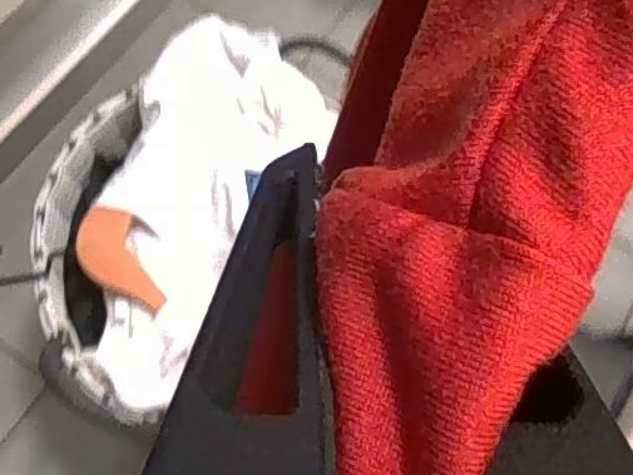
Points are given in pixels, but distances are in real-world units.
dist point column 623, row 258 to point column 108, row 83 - 0.789 m.
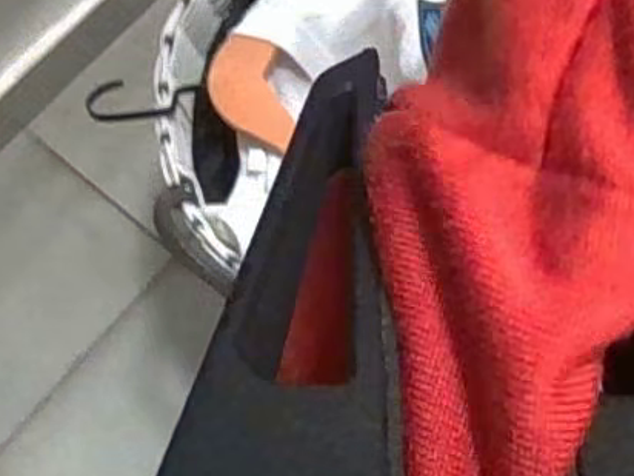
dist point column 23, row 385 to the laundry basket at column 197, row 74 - 0.411 m.
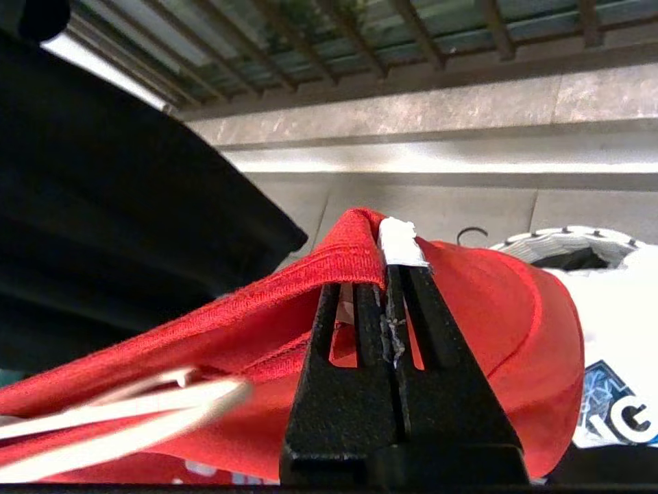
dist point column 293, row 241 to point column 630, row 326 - 0.434 m.
